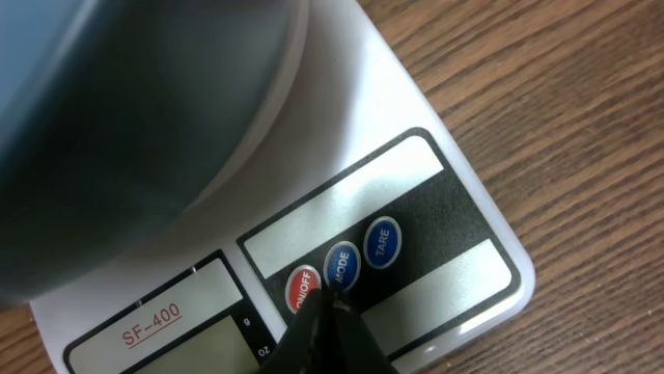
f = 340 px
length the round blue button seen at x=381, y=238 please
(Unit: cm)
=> About 1.5 cm.
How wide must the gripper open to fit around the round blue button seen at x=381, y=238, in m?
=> About 0.011 m.
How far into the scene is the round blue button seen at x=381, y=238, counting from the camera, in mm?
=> About 102 mm.
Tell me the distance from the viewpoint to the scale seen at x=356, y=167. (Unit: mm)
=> About 104 mm.
